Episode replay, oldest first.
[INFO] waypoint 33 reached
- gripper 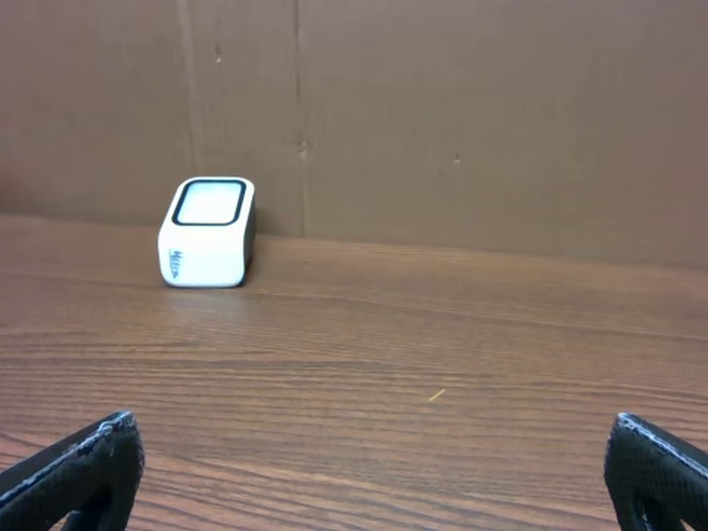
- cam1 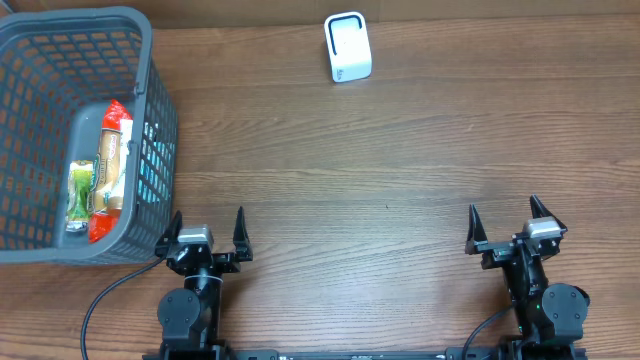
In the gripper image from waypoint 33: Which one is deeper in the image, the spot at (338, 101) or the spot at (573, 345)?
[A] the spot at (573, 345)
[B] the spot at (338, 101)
B
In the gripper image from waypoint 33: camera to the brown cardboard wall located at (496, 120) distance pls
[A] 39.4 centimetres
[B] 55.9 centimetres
B
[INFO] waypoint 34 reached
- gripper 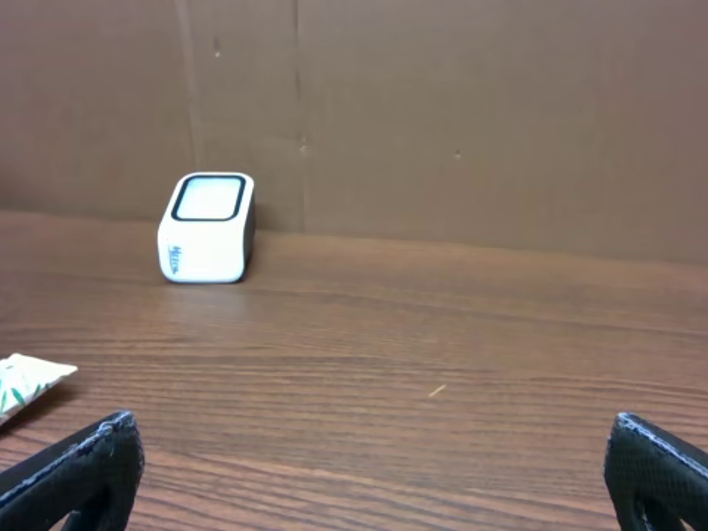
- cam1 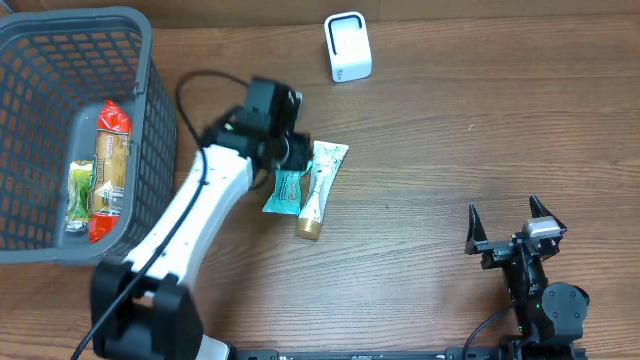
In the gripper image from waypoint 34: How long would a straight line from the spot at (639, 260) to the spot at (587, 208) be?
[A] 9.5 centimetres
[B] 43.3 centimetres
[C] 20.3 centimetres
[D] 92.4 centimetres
A
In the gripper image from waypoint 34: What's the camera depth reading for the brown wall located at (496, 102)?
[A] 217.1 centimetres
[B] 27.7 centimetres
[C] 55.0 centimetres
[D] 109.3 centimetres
C
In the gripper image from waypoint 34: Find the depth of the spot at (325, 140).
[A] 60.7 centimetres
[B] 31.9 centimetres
A
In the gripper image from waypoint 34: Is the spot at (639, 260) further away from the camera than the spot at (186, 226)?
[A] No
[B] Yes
B
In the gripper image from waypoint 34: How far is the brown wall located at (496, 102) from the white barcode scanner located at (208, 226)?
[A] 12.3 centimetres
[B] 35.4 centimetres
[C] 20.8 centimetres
B
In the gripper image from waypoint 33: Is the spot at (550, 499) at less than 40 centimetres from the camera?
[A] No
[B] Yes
B
